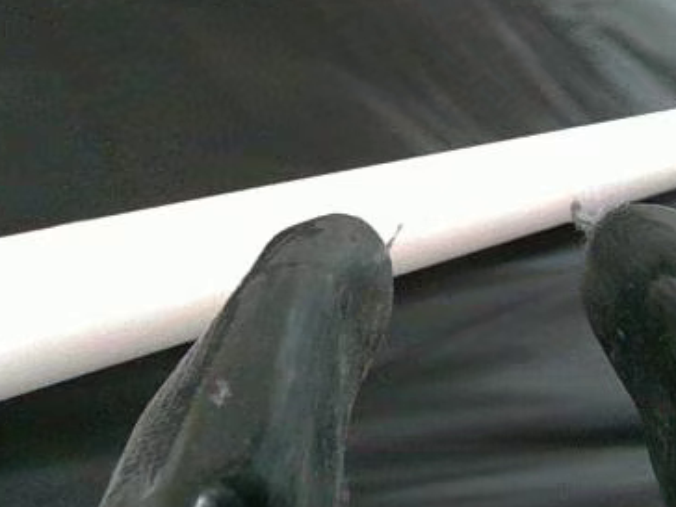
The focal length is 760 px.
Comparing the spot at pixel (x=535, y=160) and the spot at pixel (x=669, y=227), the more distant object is the spot at pixel (x=535, y=160).
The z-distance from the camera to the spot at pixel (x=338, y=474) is 3 inches.
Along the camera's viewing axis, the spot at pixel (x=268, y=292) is 3 inches out.
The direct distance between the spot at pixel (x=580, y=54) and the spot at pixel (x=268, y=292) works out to 12 inches.
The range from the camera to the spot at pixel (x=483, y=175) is 9 inches.
